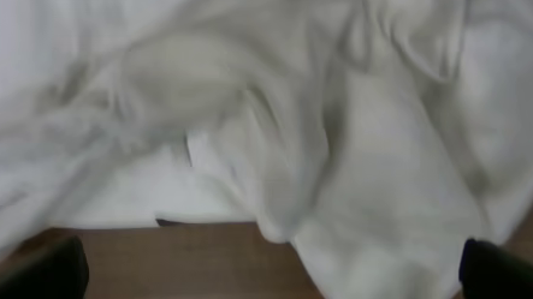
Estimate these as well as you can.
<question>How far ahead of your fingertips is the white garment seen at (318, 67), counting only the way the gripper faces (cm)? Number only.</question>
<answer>8.0</answer>
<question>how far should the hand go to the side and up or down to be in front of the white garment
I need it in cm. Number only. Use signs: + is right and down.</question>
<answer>(+1.5, -2.2)</answer>
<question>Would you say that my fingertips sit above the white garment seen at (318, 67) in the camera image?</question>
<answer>no</answer>
